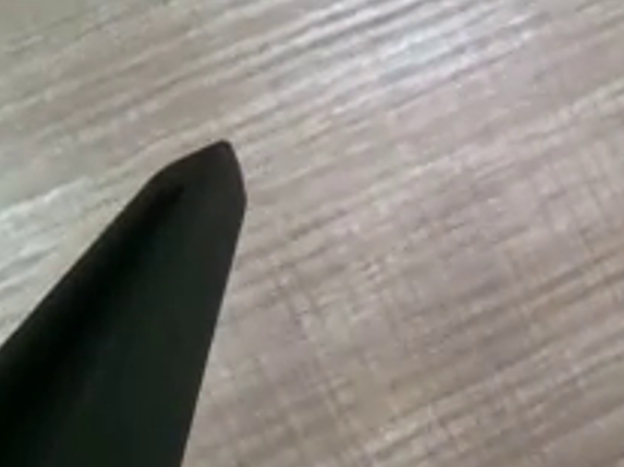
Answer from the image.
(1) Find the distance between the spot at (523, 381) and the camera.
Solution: 16.0 centimetres
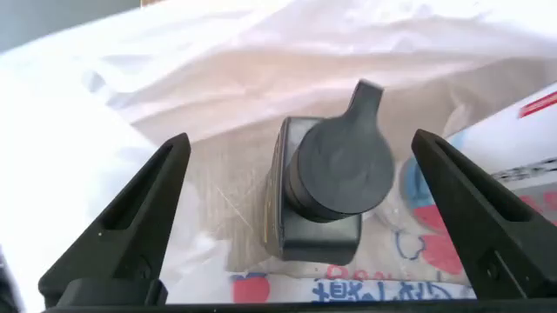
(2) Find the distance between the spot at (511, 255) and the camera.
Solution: 6.9 centimetres
